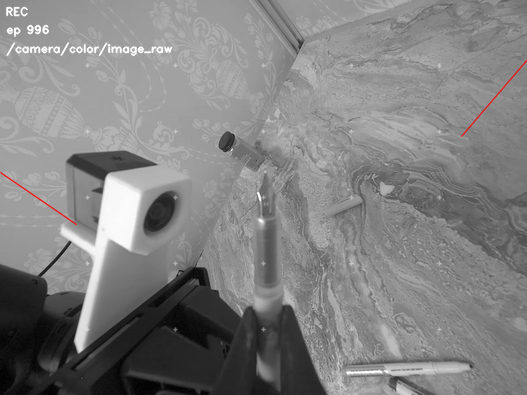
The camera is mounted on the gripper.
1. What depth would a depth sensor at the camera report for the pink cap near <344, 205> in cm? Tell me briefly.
I'd estimate 34.1 centimetres.
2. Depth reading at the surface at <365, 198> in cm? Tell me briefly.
Roughly 33.2 centimetres from the viewpoint.
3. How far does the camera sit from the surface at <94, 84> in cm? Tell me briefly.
It's roughly 44.9 centimetres from the lens.
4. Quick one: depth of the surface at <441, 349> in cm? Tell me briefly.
The surface at <441, 349> sits about 22.2 centimetres away.
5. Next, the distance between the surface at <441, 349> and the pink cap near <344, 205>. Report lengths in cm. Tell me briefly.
My estimate is 18.6 centimetres.
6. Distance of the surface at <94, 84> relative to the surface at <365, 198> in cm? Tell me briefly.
About 55.1 centimetres.
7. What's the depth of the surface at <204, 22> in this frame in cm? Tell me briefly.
Somewhere near 52.5 centimetres.
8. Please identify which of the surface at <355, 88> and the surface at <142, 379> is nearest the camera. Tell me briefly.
The surface at <142, 379> is closer to the camera.
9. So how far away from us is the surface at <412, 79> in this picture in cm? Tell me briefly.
The surface at <412, 79> sits about 34.0 centimetres away.
